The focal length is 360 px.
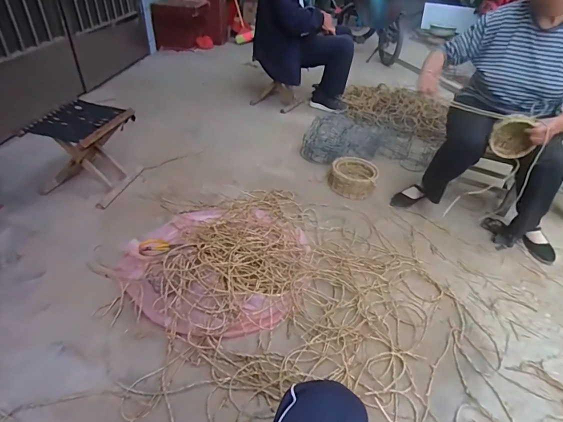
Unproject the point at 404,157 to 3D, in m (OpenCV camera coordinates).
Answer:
(0.699, -0.306, 2.032)

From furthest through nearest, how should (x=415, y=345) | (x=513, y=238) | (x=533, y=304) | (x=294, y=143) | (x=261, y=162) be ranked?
(x=294, y=143)
(x=261, y=162)
(x=513, y=238)
(x=533, y=304)
(x=415, y=345)

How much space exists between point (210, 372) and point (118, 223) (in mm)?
735

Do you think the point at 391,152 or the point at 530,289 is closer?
the point at 530,289

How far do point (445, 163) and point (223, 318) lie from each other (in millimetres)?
1078

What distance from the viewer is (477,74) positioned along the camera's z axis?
149.9 centimetres

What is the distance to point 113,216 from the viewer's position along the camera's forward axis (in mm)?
1430

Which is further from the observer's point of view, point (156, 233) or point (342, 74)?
point (342, 74)

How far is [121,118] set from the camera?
142.3 centimetres

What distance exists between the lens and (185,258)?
3.755ft

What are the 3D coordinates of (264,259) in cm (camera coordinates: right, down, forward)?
(-5.8, 16.8, 123.0)

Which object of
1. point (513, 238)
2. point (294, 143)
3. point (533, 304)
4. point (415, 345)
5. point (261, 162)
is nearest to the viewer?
point (415, 345)

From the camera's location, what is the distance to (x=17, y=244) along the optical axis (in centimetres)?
122.6

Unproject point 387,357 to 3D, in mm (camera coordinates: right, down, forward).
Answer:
(306, 423, 1028)

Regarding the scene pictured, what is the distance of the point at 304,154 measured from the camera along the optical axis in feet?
6.473

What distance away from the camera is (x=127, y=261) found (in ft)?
4.081

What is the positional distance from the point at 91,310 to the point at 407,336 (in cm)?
96.4

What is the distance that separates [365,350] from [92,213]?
3.706 ft

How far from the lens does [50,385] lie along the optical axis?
0.895 m

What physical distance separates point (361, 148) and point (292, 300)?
112.0 cm

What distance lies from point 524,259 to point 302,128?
141.6cm

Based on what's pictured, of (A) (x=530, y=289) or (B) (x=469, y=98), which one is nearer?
(A) (x=530, y=289)

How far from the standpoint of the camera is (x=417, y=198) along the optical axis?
1.672m
